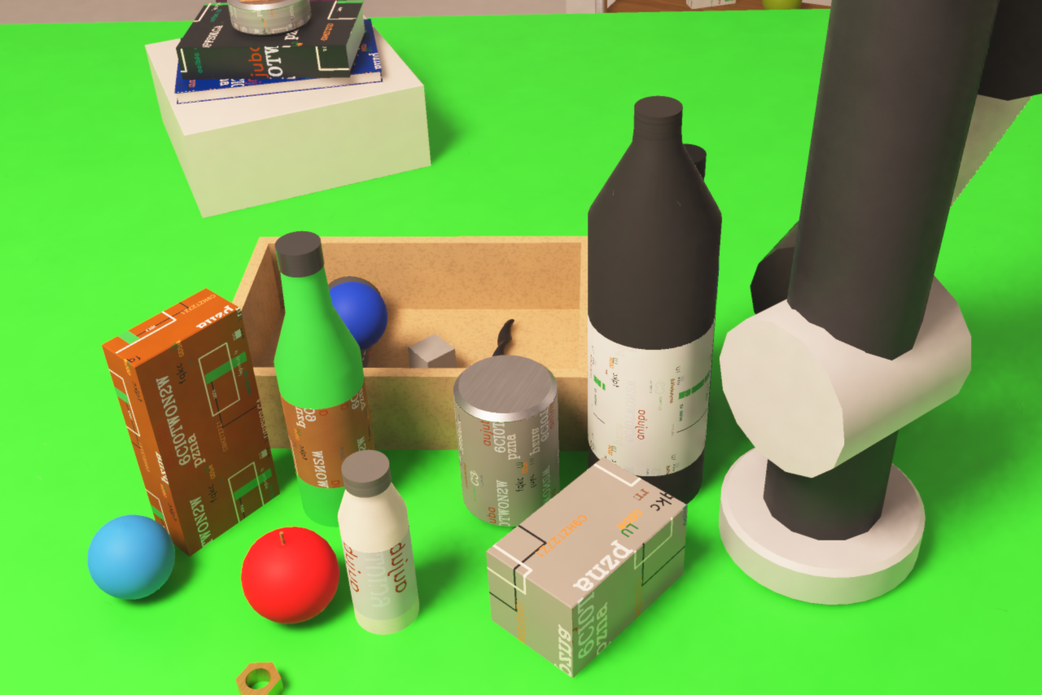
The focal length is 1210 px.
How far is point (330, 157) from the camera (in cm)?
128.8
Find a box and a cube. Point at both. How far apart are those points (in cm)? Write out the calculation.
Box: pixel (586, 565), depth ≈ 77.4 cm
Cube: pixel (432, 353), depth ≈ 101.9 cm
Gap in the image plane ≈ 17.7 cm
Depth gap = 101.9 − 77.4 = 24.5 cm
Straight-line distance = √(gap in the image plane² + depth gap²) = √(17.7² + 24.5²) = 30.2 cm
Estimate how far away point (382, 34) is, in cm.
164.1
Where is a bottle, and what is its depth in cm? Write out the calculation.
Location: (652, 307)
Edge pixels: (587, 293), (715, 303)
Apparent span = √((715 − 587)² + (303 − 293)²) = 128 px
Physical span ≈ 8.5 cm
Depth = focal length × physical span / apparent span = 1210 × 8.5 / 128 = 80.4 cm
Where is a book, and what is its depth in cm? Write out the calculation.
Location: (277, 54)
Edge pixels: (180, 41), (363, 39)
Apparent span = √((363 − 180)² + (41 − 39)²) = 183 px
Physical span ≈ 19.3 cm
Depth = focal length × physical span / apparent span = 1210 × 19.3 / 183 = 127.6 cm
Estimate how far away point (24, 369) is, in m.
1.07
